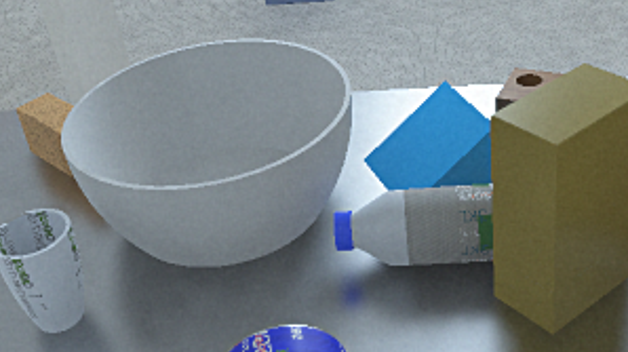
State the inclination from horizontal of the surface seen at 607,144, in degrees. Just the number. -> 90
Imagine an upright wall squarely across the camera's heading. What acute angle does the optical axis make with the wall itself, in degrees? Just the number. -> 56
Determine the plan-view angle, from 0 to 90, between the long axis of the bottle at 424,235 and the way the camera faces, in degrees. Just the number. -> 82
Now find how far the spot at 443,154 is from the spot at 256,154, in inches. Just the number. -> 7
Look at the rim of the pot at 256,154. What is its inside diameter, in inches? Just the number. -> 9
